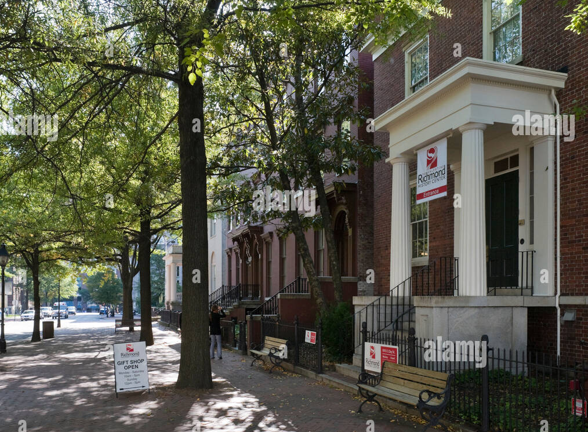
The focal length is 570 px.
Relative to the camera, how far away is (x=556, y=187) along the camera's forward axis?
37.1 ft

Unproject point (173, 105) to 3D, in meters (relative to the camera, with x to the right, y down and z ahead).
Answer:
(-4.08, -3.71, 19.25)

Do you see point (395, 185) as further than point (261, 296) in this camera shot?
No

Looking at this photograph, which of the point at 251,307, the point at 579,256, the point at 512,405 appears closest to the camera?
the point at 512,405

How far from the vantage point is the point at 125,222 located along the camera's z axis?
78.4 feet

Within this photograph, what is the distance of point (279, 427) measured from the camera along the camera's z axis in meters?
8.60

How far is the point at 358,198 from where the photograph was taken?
65.0 ft

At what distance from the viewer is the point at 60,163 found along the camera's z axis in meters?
12.8

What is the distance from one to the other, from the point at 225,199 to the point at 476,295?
9419 mm

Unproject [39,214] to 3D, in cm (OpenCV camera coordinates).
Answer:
(-1038, -7, 2308)

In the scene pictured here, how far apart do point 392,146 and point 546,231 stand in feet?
14.5

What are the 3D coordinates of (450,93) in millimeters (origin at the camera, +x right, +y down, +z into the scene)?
(3201, -2508, 11781)

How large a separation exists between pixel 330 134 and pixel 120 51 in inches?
439

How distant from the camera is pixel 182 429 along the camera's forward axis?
8519 millimetres

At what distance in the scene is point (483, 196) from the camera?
36.7ft

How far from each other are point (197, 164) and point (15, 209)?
12931mm

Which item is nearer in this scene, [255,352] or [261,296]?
[255,352]

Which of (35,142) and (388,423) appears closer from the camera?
(388,423)

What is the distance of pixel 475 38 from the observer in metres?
14.0

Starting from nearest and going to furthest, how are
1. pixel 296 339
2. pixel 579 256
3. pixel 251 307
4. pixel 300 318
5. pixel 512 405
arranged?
pixel 512 405 → pixel 579 256 → pixel 296 339 → pixel 300 318 → pixel 251 307

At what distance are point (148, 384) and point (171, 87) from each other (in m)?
10.4

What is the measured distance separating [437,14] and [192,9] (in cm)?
721

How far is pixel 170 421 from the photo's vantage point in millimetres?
9090
